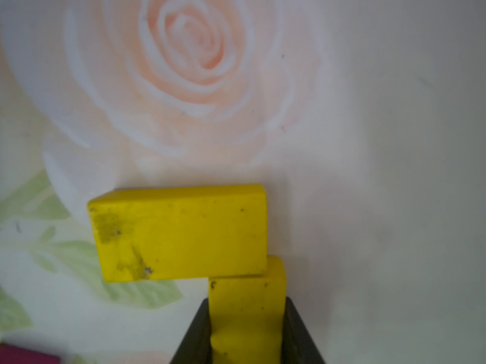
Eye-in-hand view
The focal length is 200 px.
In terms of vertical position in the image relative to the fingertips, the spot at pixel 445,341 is further down.
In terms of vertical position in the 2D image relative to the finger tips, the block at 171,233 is further up.
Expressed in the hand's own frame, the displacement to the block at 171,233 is 2.7 cm left, 4.3 cm up and 0.5 cm back.
